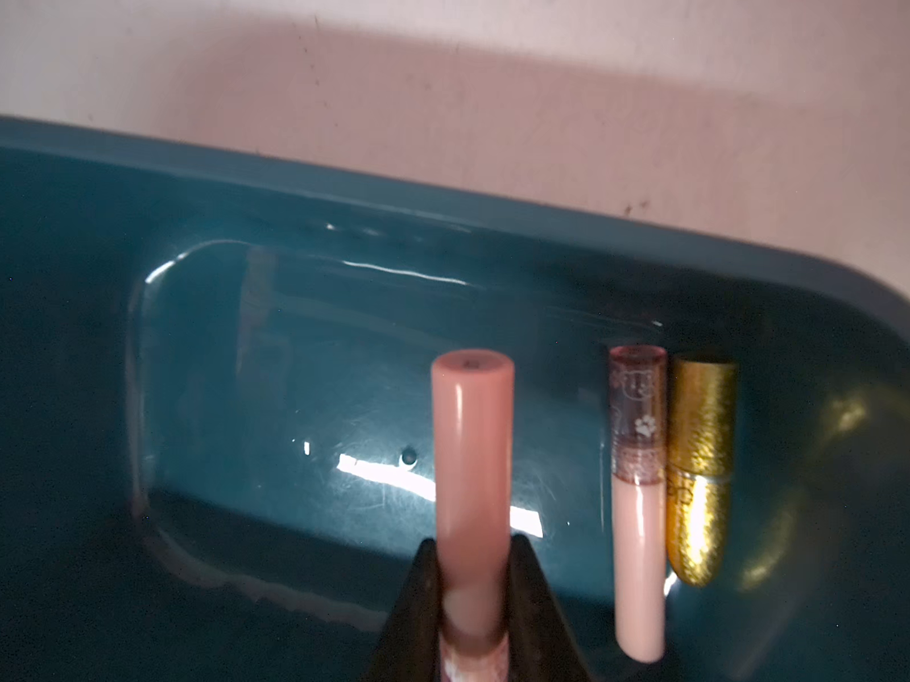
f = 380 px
A mislabeled point sits on the pale pink gloss although it was supposed to mark the lipstick. Is the mistake an offset to the right or left? right
Raising the minimum range of a depth filter until one of the lipstick or the pale pink gloss is dropped, which goes first? the lipstick
With image x growing to the right, if the target is the lipstick and the gripper is at the gold glitter tube, is the error (target x minus gripper x) positive or negative? negative
Pushing the pale pink gloss leftward: does that bring it nearer the image centre? yes
In a depth map coloured red for near and blue for far, would the pale pink gloss be redder than the lipstick? no
If the arm reached for the image centre instead of the gold glitter tube, which way would it need to shift to reach the gold glitter tube, right or left? right
